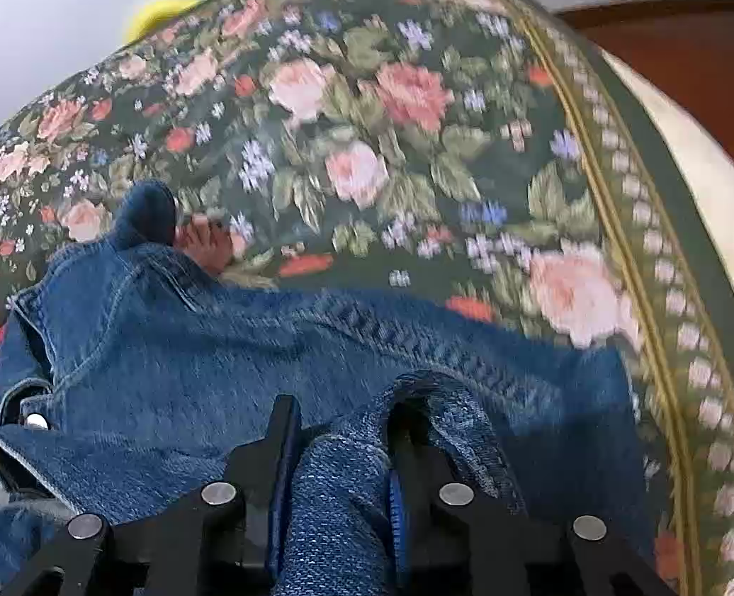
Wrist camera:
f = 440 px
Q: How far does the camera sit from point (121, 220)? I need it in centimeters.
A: 18.3 centimeters
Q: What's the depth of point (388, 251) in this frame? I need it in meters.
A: 0.213 meters
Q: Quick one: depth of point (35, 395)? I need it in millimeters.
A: 172 millimeters
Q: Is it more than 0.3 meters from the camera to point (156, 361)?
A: No
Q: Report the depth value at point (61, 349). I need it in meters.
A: 0.181 meters
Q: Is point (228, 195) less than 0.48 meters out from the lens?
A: Yes
